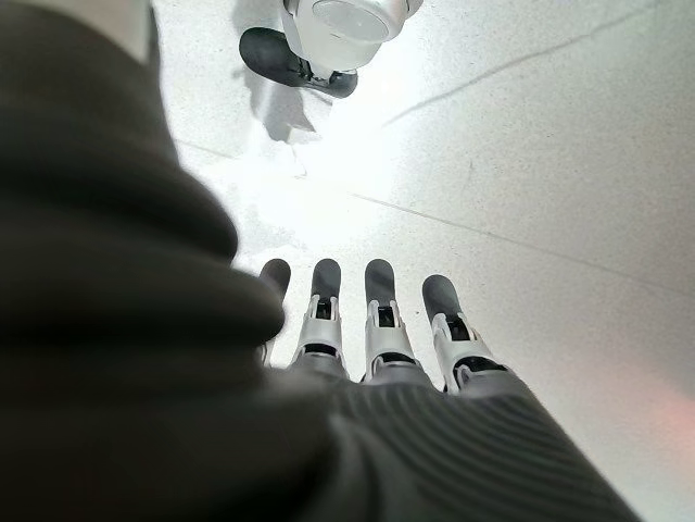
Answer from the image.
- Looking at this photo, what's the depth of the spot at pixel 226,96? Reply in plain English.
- 50.8cm, roughly.
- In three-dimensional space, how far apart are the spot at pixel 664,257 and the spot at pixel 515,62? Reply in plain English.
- Around 54.9cm, point to point.
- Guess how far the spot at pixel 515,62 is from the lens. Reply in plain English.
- Estimated at 51.9cm.
